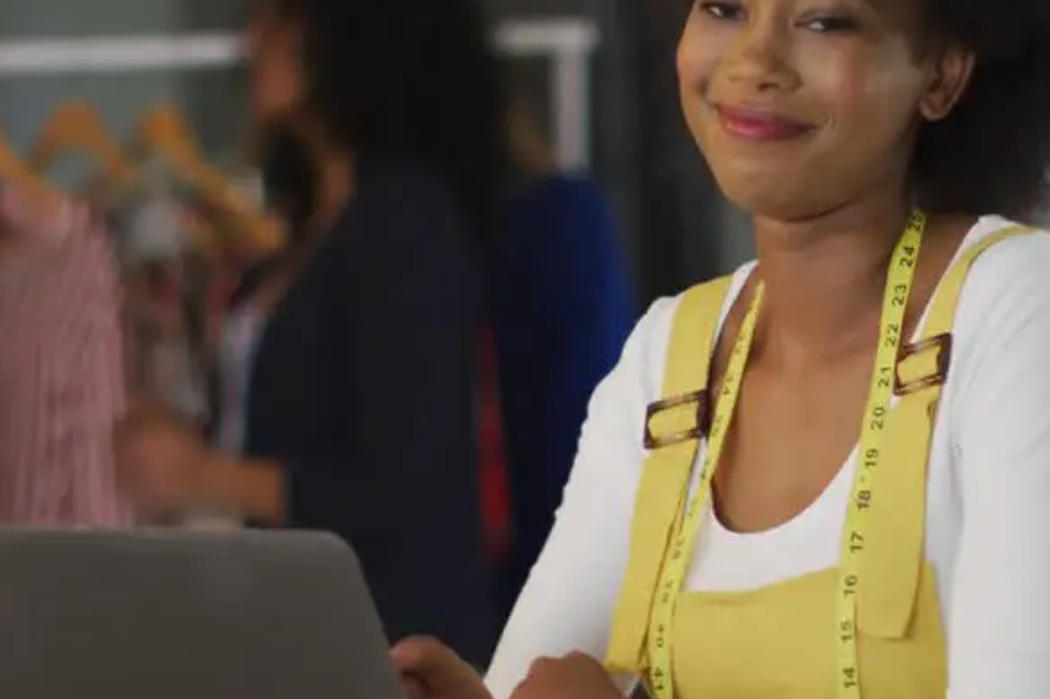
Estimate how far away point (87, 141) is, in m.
6.538
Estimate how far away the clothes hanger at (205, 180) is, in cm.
651.1
